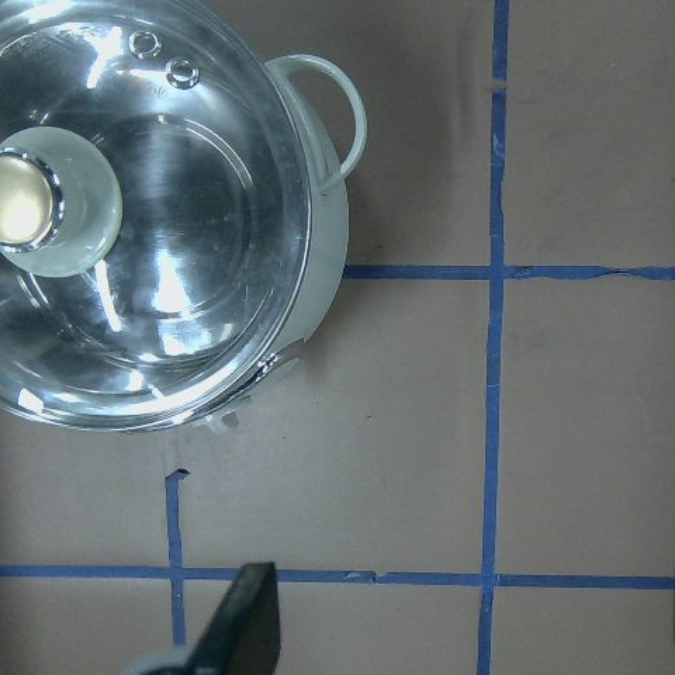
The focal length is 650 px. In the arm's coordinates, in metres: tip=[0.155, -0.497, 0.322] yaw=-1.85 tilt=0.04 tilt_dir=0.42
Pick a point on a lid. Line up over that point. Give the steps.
Lid: pixel (210, 172)
Going straight down, the gripper lands at: (452, 380)
Gap right in the image ≈ -0.144 m
Gap up in the image ≈ 0.141 m
Image right, in the arm's axes = (cos(yaw), sin(yaw)) = (cos(-1.85), sin(-1.85)) = (-0.276, -0.961)
Image up, in the arm's axes = (-sin(yaw), cos(yaw)) = (0.961, -0.276)
Move = gap right × image right + gap up × image up = -0.144 × (-0.276, -0.961) + 0.141 × (0.961, -0.276) = (0.175, 0.099) m
Goal = tip + move = (0.155, -0.497) + (0.175, 0.099) = (0.330, -0.398) m
Distance to move = √(0.175² + 0.099²) = 0.201 m
Lined up before moving (within 0.02 m)? 0.201 ≥ 0.02, so no
